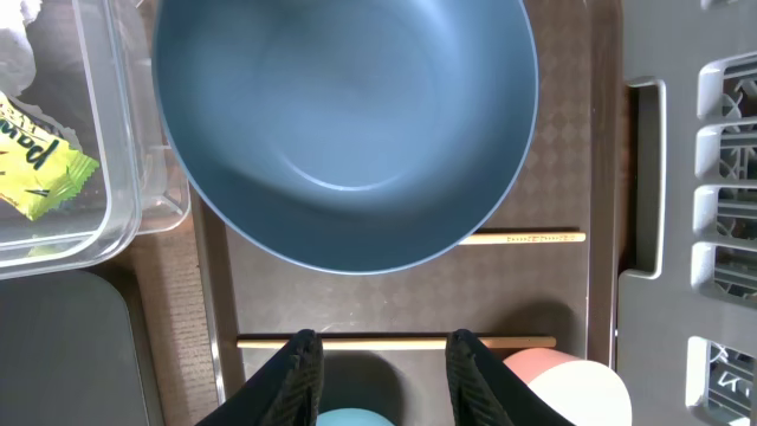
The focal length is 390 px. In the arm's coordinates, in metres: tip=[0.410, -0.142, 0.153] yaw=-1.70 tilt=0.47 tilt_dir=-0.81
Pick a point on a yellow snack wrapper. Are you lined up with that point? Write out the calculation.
Yellow snack wrapper: pixel (45, 169)
Spot straight below the gripper: (314, 258)
Gap right in the picture ~ -0.120 m
Gap up in the picture ~ 0.045 m
Picture right, in the arm's axes = (cos(yaw), sin(yaw)) = (cos(-1.70), sin(-1.70)) = (-0.129, -0.992)
Picture up, in the arm's axes = (-sin(yaw), cos(yaw)) = (0.992, -0.129)
Move = gap right * picture right + gap up * picture up = -0.120 * (-0.129, -0.992) + 0.045 * (0.992, -0.129) = (0.060, 0.113) m
Target = tip + move = (0.410, -0.142) + (0.060, 0.113) = (0.470, -0.029) m
Length of the move = sqrt(0.060**2 + 0.113**2) = 0.128 m
Lined up (within 0.02 m)? 0.128 >= 0.02, so no
